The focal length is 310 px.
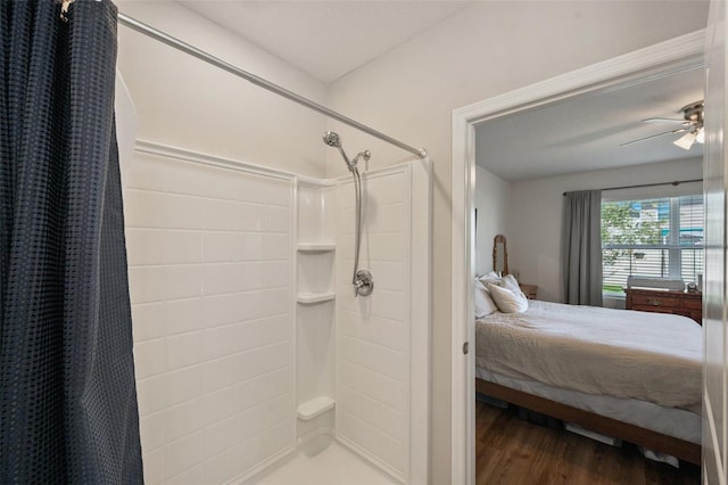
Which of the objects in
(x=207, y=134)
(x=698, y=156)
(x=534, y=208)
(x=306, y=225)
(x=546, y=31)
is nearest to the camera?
(x=546, y=31)

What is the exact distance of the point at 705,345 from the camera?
0.78 m

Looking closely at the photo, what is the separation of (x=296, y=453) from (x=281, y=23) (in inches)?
85.8

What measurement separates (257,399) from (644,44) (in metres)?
2.04

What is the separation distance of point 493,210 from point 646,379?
9.80 feet

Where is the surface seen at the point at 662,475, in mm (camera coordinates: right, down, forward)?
(1864, 1452, 1933)

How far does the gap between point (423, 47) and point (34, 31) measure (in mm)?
1387

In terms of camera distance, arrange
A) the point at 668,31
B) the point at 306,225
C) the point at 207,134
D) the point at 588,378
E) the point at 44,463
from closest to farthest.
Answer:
the point at 44,463, the point at 668,31, the point at 207,134, the point at 306,225, the point at 588,378

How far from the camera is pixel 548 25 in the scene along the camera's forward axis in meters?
1.13

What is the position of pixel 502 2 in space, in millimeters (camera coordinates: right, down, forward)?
(549, -951, 1230)

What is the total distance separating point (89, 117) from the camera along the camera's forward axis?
21.6 inches

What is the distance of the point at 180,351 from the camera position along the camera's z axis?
1.29 metres

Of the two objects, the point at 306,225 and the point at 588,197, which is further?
the point at 588,197

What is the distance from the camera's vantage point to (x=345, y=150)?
1.80m

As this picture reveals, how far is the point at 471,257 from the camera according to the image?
136cm

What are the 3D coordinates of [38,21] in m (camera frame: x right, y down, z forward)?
(-0.58, -0.39, 0.55)

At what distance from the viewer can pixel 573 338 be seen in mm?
2318

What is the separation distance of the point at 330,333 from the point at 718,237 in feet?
5.29

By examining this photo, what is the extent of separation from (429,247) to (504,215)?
4.13 m

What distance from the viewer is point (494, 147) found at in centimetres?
342

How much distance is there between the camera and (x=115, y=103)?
2.26ft

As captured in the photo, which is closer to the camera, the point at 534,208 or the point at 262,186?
the point at 262,186
